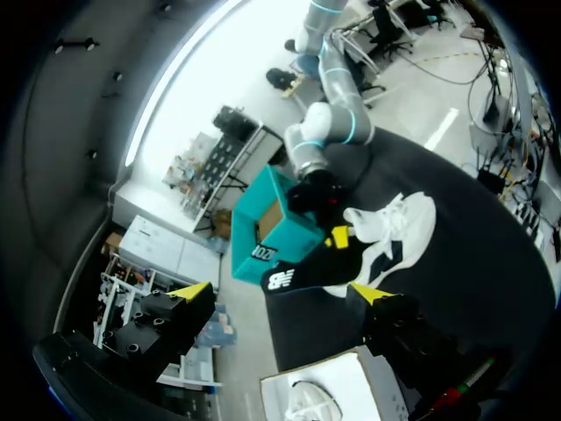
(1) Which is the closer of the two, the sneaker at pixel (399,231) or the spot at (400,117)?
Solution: the sneaker at pixel (399,231)
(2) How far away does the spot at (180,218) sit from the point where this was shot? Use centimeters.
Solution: 325.7 cm
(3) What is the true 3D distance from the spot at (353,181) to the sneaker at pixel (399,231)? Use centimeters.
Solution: 29.1 cm
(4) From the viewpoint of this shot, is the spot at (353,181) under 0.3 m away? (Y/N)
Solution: N
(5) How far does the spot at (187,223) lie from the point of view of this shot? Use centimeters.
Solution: 329.8 cm
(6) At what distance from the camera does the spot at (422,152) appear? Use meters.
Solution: 0.365 m
